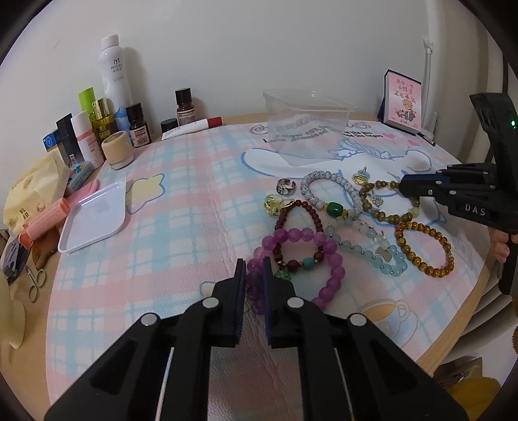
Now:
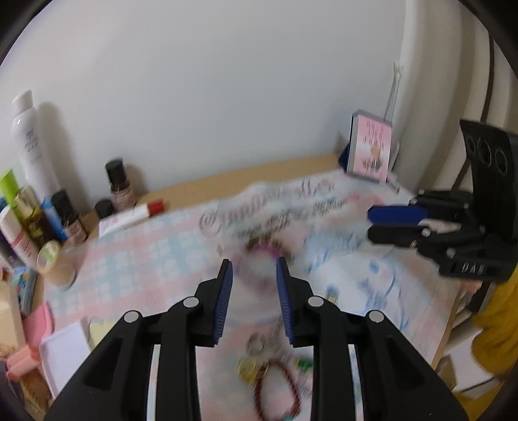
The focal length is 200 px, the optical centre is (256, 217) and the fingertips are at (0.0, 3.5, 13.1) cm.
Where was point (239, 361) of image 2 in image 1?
[267, 197]
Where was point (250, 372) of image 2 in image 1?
[276, 206]
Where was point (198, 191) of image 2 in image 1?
[252, 118]
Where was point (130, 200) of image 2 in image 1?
[192, 118]
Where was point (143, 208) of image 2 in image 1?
[203, 120]
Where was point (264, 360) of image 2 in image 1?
[291, 201]
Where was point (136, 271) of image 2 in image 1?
[190, 150]
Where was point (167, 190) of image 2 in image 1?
[225, 118]
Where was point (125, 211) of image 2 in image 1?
[187, 124]
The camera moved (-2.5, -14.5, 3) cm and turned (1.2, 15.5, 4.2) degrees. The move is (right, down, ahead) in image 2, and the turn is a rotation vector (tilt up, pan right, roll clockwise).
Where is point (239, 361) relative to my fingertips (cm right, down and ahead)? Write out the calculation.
In image 1: (267, 197)
Lens distortion: too large to triangulate
Estimated depth ≈ 14.8 cm
Right of the camera ≈ -1.5 cm
Down from the camera ≈ 13.2 cm
Offset = (right, down, depth) - fingertips = (-1.5, 13.2, 14.8) - (0.0, 3.5, 13.1) = (-1.5, 9.7, 1.7) cm
Between the fingers? no
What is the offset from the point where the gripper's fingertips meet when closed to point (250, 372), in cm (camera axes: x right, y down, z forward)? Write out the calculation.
In image 1: (276, 206)
Lens distortion: too large to triangulate
Estimated depth ≈ 14.0 cm
Right of the camera ≈ -0.5 cm
Down from the camera ≈ 14.0 cm
Offset = (right, down, depth) - fingertips = (-0.5, 14.0, 14.0) - (0.0, 3.5, 13.1) = (-0.5, 10.5, 0.9) cm
Between the fingers? no
